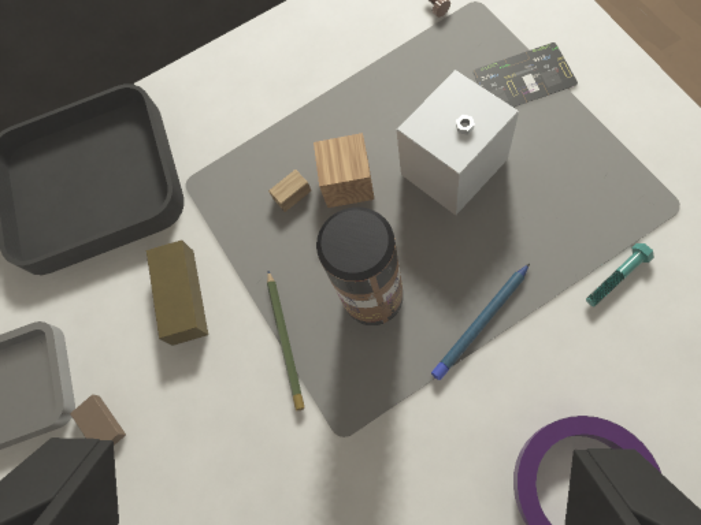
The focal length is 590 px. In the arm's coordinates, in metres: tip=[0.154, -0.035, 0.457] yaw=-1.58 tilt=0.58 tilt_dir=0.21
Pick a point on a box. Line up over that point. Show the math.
Box: at (449, 151)
Spot straight below the gripper: (412, 476)
Offset right in the image ≈ 0.037 m
Offset up in the image ≈ 0.243 m
Image right, in the arm's axes = (cos(yaw), sin(yaw)) = (cos(-1.58), sin(-1.58)) = (-0.009, -1.000)
Image up, in the arm's axes = (-sin(yaw), cos(yaw)) = (1.000, -0.009)
Move = offset right × image right + offset up × image up = 0.037 × (-0.009, -1.000) + 0.243 × (1.000, -0.009) = (0.243, -0.039) m
Target = tip + move = (0.154, -0.035) + (0.243, -0.039) = (0.397, -0.074) m
Length of the move = √(0.243² + (-0.039)²) = 0.246 m
Lined up before the move (within 0.02 m)? 0.246 ≥ 0.02, so no
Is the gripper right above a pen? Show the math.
Pen: at (479, 323)
Spot straight below the gripper: (412, 476)
Offset right in the image ≈ 0.058 m
Offset up in the image ≈ 0.120 m
Image right, in the arm's axes = (cos(yaw), sin(yaw)) = (cos(-1.58), sin(-1.58)) = (-0.009, -1.000)
Image up, in the arm's axes = (-sin(yaw), cos(yaw)) = (1.000, -0.009)
Move = offset right × image right + offset up × image up = 0.058 × (-0.009, -1.000) + 0.120 × (1.000, -0.009) = (0.119, -0.059) m
Target = tip + move = (0.154, -0.035) + (0.119, -0.059) = (0.273, -0.094) m
Length of the move = √(0.119² + (-0.059)²) = 0.133 m
Lined up (within 0.02 m)? 0.133 ≥ 0.02, so no
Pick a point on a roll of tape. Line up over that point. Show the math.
Roll of tape: at (552, 435)
Spot straight below the gripper: (412, 476)
Offset right in the image ≈ 0.105 m
Offset up in the image ≈ 0.031 m
Image right, in the arm's axes = (cos(yaw), sin(yaw)) = (cos(-1.58), sin(-1.58)) = (-0.009, -1.000)
Image up, in the arm's axes = (-sin(yaw), cos(yaw)) = (1.000, -0.009)
Move = offset right × image right + offset up × image up = 0.105 × (-0.009, -1.000) + 0.031 × (1.000, -0.009) = (0.030, -0.105) m
Target = tip + move = (0.154, -0.035) + (0.030, -0.105) = (0.184, -0.140) m
Length of the move = √(0.030² + (-0.105)²) = 0.109 m
Lined up before the move (within 0.02 m)? 0.109 ≥ 0.02, so no
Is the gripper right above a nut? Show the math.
Nut: at (464, 120)
Spot straight below the gripper: (412, 476)
Offset right in the image ≈ 0.050 m
Offset up in the image ≈ 0.268 m
Image right, in the arm's axes = (cos(yaw), sin(yaw)) = (cos(-1.58), sin(-1.58)) = (-0.009, -1.000)
Image up, in the arm's axes = (-sin(yaw), cos(yaw)) = (1.000, -0.009)
Move = offset right × image right + offset up × image up = 0.050 × (-0.009, -1.000) + 0.268 × (1.000, -0.009) = (0.268, -0.052) m
Target = tip + move = (0.154, -0.035) + (0.268, -0.052) = (0.422, -0.087) m
Length of the move = √(0.268² + (-0.052)²) = 0.273 m
Lined up (within 0.02 m)? 0.273 ≥ 0.02, so no
